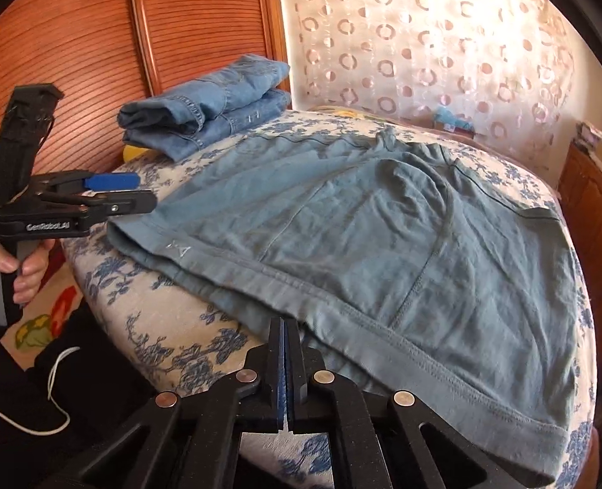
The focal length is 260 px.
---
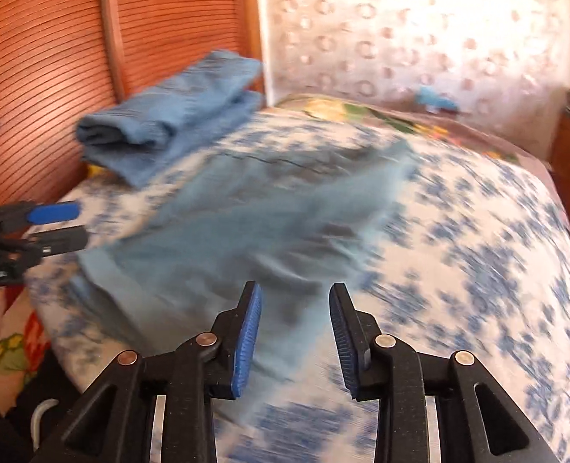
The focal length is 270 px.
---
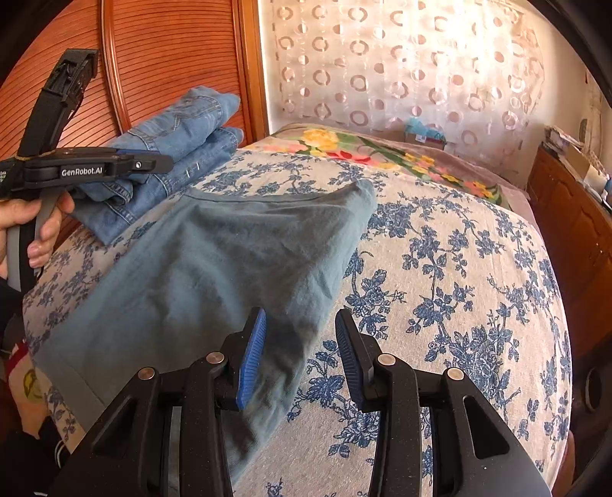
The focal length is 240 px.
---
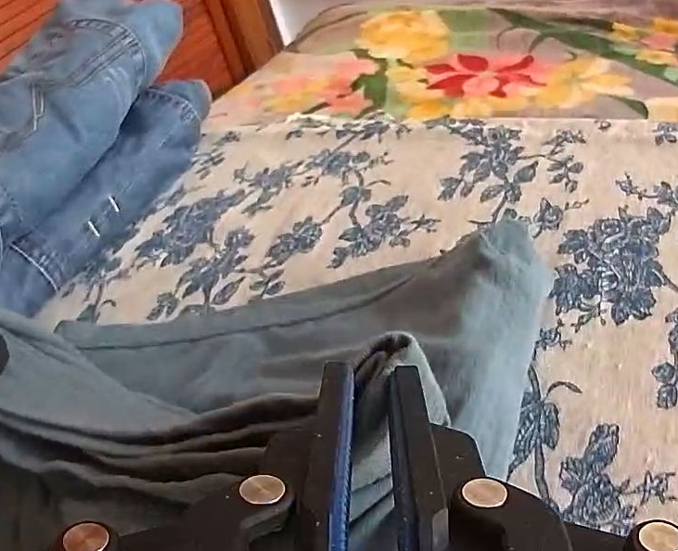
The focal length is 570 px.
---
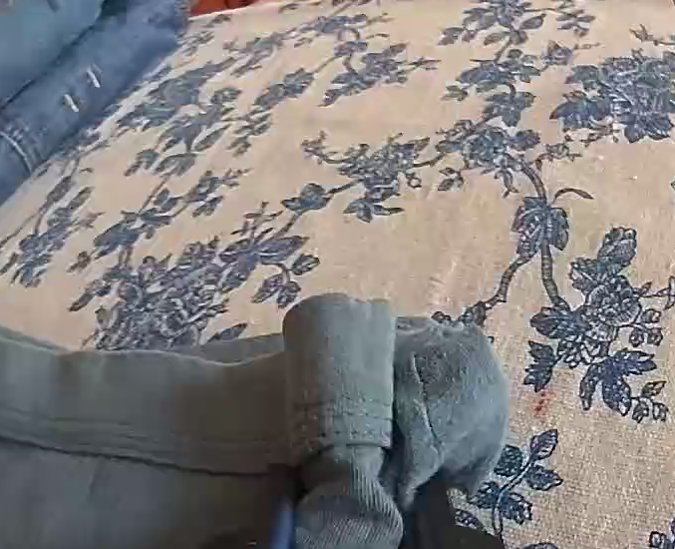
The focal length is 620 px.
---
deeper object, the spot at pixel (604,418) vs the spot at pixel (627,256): The spot at pixel (627,256).
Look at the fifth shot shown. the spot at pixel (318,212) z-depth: 20.7 centimeters.
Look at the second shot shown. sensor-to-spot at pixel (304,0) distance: 150.0 centimeters.
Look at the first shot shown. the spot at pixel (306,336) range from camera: 13.5 centimeters.
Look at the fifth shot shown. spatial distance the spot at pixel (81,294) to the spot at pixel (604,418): 18.3 centimeters.
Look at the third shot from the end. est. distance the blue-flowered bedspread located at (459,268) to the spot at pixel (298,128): 128.0 centimeters.
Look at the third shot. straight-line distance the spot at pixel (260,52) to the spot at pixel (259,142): 134.7 centimeters.
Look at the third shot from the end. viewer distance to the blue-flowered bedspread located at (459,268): 18.0 centimeters.
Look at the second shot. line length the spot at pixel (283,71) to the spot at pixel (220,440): 243.3 centimeters.
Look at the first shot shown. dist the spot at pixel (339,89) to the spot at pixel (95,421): 238.7 centimeters.
